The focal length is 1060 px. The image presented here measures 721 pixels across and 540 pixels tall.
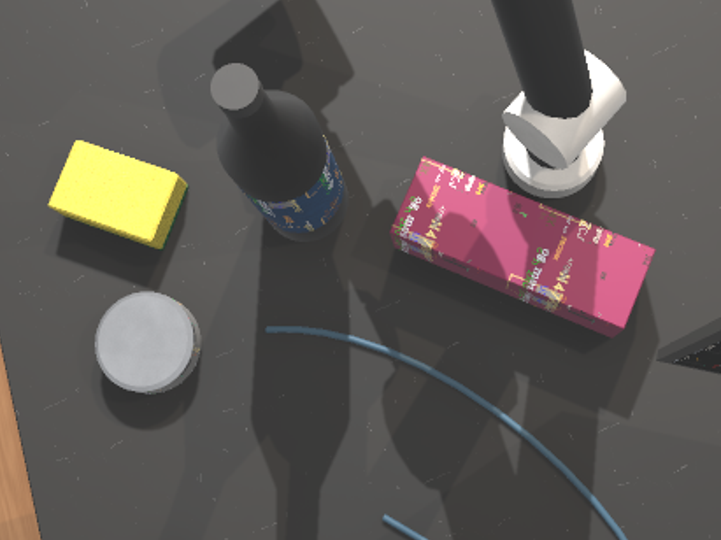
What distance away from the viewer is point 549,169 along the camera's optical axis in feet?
2.92

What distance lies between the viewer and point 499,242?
85.1 centimetres

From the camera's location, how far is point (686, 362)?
71.2 centimetres

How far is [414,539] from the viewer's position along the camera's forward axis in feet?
2.89

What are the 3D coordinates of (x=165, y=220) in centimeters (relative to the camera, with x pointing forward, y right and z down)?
(92.5, -16.9, -4.4)

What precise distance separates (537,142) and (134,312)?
36.8 cm

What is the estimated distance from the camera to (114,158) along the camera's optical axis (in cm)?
92.4

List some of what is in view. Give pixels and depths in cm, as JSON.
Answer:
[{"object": "can", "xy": [148, 342], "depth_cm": 89.9}, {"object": "sponge", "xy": [120, 195], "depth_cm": 91.8}, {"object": "bottle", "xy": [278, 155], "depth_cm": 72.5}]

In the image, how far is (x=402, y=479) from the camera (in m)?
0.90

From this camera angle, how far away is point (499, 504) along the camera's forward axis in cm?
88.4

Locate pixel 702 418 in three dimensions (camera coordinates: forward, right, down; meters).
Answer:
(0.879, 0.285, 0.123)

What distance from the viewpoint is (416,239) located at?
858 millimetres
